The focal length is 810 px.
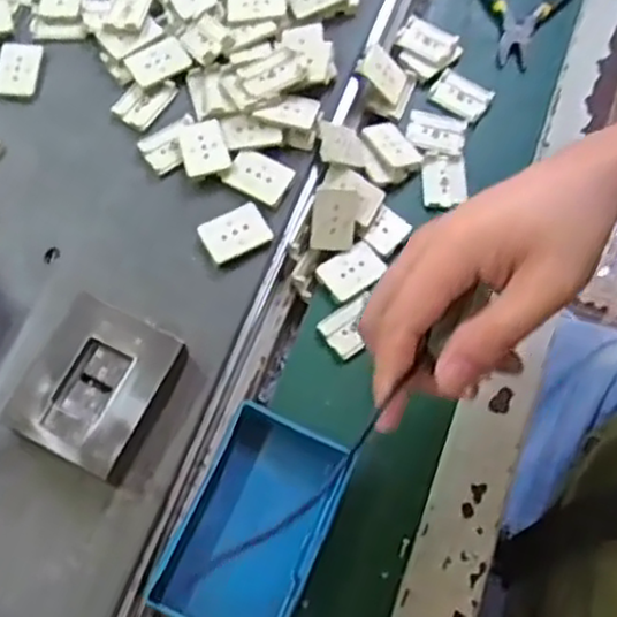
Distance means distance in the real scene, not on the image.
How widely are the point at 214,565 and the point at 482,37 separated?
1.286ft

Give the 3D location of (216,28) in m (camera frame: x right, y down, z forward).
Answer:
(-0.058, -0.177, 0.501)

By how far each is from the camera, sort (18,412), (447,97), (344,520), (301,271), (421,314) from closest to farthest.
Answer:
(421,314), (18,412), (344,520), (301,271), (447,97)

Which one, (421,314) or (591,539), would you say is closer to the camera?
(421,314)

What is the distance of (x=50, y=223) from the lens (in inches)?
18.37

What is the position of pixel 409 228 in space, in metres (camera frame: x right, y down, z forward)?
(0.062, -0.050, 0.505)

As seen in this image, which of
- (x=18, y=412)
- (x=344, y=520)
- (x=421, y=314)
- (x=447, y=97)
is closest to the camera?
(x=421, y=314)

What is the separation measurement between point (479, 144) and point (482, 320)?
23.6 cm

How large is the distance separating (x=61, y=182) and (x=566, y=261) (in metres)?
0.293

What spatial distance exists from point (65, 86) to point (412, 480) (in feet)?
1.040

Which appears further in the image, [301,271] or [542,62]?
[542,62]

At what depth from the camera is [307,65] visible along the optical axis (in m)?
0.484

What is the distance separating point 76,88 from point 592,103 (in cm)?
34.5

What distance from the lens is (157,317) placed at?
0.451 m

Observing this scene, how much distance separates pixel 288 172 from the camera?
479 millimetres

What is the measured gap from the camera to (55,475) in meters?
0.418

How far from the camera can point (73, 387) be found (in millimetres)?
417

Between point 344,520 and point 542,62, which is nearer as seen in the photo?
point 344,520

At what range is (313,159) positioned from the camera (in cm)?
49.4

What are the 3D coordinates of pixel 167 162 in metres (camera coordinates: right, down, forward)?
(-0.085, -0.088, 0.480)

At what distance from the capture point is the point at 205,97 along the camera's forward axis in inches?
19.50

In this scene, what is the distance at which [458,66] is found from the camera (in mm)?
557
